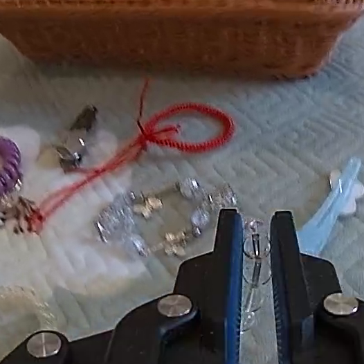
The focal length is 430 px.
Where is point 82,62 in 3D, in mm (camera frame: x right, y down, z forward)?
(-77, -87, 307)

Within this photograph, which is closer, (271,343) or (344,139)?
(271,343)

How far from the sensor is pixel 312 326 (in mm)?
71

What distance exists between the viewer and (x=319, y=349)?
6.8 cm

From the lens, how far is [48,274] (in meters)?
0.20

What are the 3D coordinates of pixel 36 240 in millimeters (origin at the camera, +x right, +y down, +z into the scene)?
(-75, 31, 209)

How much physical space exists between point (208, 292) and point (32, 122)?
0.23 m

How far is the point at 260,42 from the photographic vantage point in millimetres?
243

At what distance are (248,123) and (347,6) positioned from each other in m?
0.09

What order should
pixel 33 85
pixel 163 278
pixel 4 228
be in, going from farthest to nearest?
pixel 33 85
pixel 4 228
pixel 163 278

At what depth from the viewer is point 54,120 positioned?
272 mm

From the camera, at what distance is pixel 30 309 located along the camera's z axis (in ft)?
0.60

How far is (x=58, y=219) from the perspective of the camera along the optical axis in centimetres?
21.7

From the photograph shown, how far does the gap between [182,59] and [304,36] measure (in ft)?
0.28

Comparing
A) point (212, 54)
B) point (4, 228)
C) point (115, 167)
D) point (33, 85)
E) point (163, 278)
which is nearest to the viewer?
point (163, 278)

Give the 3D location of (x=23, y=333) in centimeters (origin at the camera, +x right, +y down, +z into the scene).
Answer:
(-7.2, 6.9, 17.4)

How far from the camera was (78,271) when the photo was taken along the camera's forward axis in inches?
7.70

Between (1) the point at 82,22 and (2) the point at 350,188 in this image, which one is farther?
(1) the point at 82,22

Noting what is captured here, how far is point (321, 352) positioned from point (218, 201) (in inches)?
5.83

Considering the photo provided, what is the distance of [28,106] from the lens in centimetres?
28.7

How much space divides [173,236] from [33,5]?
0.18 metres

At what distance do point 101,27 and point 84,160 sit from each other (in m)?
0.09

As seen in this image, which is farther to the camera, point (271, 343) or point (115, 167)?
point (115, 167)
